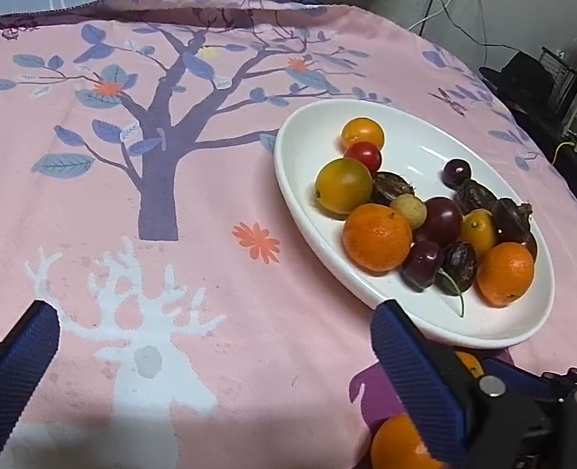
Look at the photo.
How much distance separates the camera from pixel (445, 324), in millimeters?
About 232 mm.
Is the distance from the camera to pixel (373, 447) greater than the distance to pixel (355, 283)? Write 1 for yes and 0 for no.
0
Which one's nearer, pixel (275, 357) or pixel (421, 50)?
Pixel (275, 357).
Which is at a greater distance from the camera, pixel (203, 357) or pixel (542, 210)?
Pixel (542, 210).
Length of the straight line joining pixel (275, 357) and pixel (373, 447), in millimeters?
About 69 mm.
